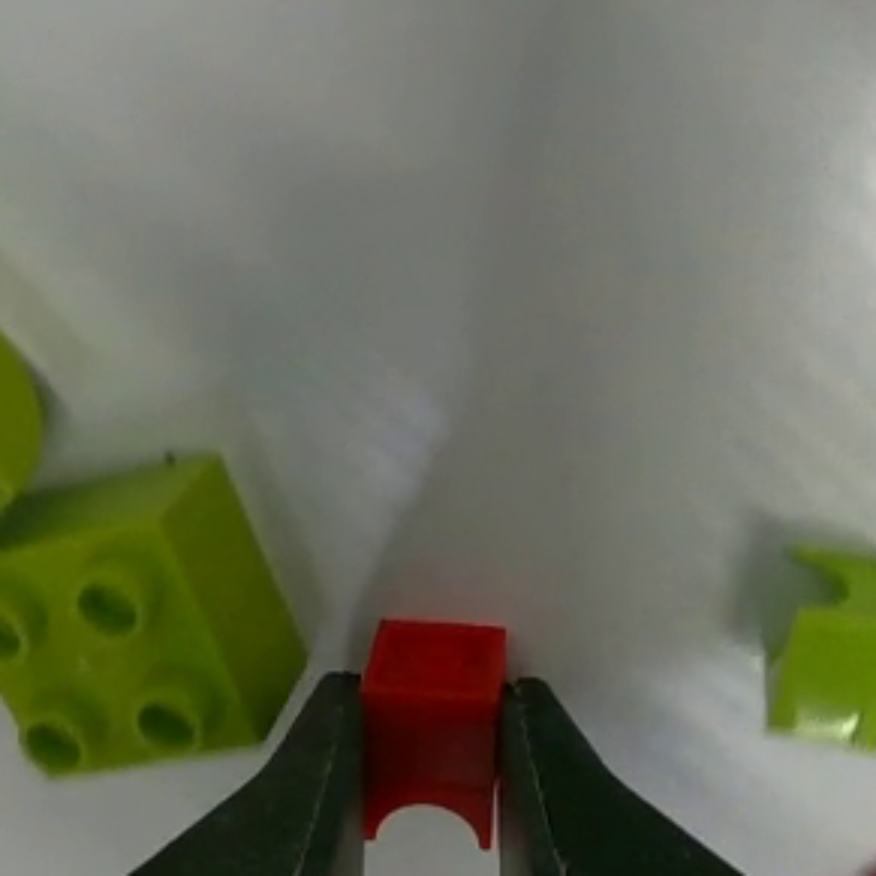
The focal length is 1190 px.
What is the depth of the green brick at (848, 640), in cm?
13.4
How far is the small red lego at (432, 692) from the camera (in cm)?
14.1
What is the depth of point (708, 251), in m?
0.123
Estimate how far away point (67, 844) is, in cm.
18.0
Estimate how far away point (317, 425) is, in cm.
14.1
